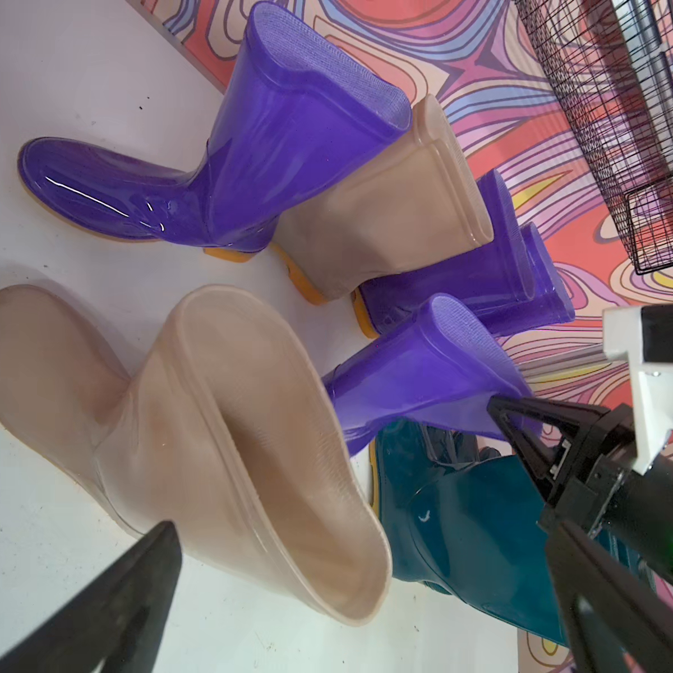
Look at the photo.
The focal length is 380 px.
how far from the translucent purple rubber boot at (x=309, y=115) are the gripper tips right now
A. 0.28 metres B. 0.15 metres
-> A
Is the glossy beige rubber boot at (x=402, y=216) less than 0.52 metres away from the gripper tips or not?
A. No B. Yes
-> B
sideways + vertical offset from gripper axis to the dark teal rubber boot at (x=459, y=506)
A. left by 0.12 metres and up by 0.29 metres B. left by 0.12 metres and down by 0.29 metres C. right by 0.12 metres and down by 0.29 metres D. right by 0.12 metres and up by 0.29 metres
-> C
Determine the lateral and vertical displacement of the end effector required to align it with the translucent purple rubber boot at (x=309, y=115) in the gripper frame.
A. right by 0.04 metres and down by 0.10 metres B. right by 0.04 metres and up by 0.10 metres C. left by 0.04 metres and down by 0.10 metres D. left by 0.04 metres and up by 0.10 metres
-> D
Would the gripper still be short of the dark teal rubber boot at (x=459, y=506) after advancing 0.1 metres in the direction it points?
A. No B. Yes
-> B
